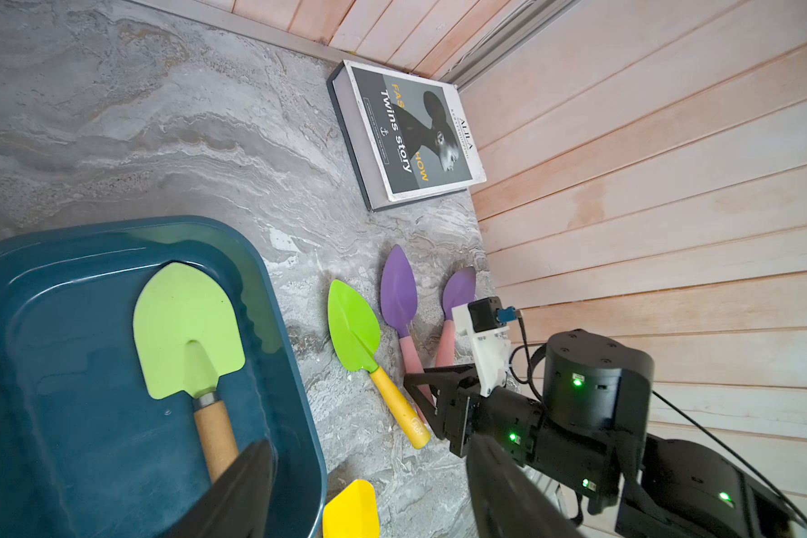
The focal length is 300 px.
- How far is the book from the fingertips, broken down into sideways, up-down and forward-back? Roughly is fine. Don't use digits.
- right: six centimetres, up: four centimetres and forward: thirty-nine centimetres
